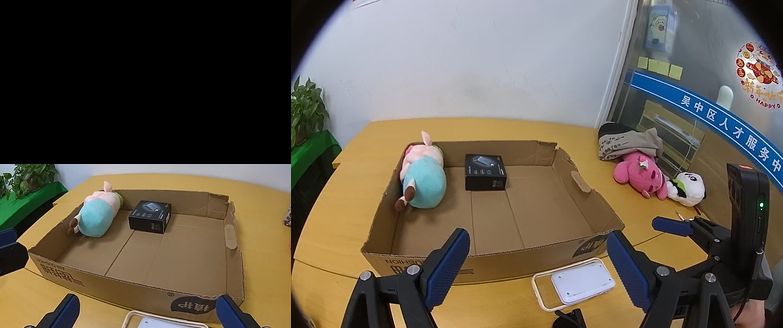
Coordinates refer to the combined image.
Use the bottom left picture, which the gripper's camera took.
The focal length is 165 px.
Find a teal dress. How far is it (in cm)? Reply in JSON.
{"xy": [97, 216], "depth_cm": 40.0}
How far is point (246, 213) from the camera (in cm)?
50.0
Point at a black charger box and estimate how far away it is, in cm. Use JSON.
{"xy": [150, 216], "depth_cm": 43.3}
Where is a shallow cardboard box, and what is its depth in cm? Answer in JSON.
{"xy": [124, 284], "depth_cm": 24.2}
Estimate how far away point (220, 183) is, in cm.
70.9
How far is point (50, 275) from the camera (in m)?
0.330
